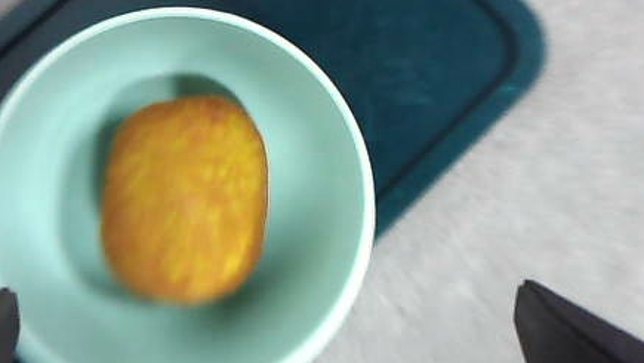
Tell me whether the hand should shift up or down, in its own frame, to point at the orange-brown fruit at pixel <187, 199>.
down
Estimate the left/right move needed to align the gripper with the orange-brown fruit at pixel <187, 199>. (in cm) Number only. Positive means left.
2.8
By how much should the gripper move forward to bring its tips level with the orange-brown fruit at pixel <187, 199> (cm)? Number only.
9.0
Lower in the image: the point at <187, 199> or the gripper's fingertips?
the gripper's fingertips
